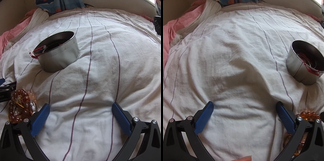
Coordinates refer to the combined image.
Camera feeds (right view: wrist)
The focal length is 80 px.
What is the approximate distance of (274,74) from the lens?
120 mm

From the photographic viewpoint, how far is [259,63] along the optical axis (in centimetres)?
12.7

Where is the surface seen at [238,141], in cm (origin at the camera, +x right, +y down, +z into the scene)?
(-0.6, 7.7, 7.4)

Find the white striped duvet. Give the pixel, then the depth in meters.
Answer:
(232, 74), 0.115 meters

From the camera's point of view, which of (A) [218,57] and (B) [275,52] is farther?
(B) [275,52]

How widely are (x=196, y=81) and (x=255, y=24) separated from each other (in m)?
0.292

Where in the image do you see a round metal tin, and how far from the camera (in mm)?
(307, 62), 132 mm

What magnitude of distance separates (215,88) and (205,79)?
0.027 meters

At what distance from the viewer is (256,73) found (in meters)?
0.104

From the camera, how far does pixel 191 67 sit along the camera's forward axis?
0.127 m

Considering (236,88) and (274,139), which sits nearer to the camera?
(274,139)

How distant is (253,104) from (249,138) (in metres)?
0.049

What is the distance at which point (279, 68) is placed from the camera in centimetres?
13.6

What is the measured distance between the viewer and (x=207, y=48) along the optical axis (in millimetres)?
150

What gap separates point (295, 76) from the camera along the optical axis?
127 mm

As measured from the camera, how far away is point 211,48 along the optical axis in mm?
150

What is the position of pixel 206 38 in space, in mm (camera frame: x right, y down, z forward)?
(-106, -119, 176)

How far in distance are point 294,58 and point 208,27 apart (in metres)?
0.347
